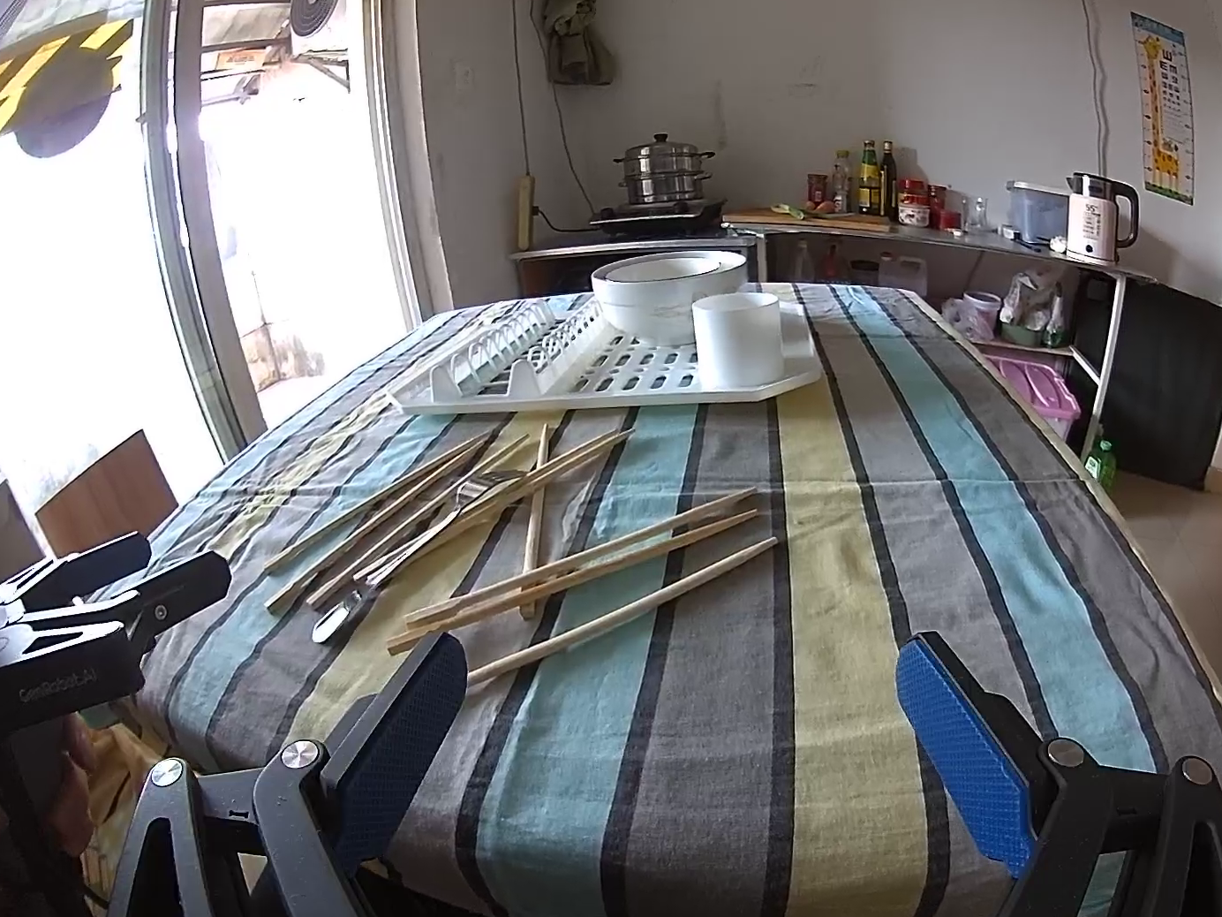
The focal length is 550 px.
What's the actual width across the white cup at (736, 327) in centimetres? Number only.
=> 6.3
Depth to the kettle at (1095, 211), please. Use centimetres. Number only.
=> 91.7
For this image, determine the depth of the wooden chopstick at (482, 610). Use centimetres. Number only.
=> 23.1
